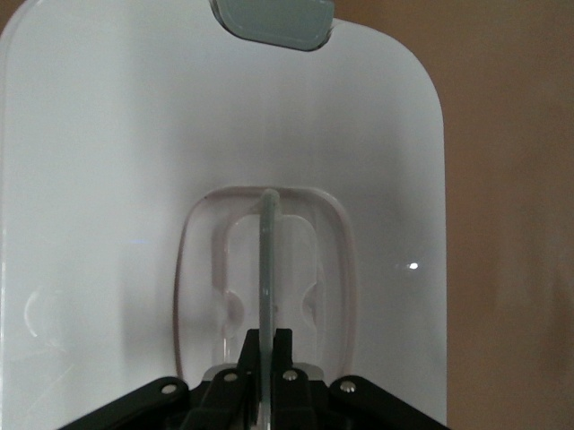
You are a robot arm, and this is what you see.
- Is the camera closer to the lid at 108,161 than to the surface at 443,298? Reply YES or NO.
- YES.
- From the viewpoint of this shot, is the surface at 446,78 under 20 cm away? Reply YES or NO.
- NO.
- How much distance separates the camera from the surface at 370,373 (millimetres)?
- 218 mm.
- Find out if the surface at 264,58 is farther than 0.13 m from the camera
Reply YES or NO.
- YES.
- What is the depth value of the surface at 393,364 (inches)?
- 8.7 in.
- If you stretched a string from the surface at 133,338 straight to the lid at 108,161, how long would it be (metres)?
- 0.095 m.
